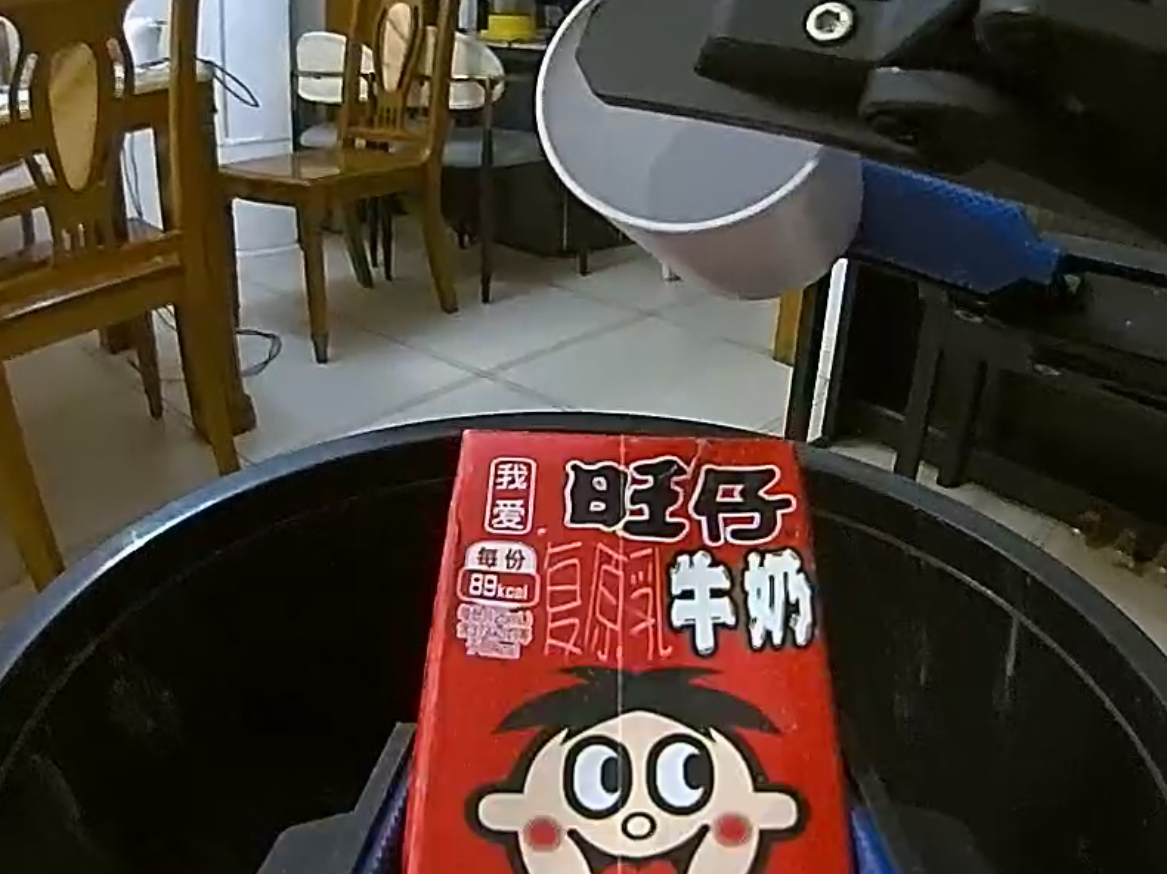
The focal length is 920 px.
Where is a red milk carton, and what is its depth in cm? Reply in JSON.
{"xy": [628, 861], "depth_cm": 9.3}
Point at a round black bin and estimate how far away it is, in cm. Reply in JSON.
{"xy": [210, 688], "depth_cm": 23.2}
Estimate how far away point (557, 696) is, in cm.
10.6
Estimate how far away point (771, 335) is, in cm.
269.5
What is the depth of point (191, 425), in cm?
196.3
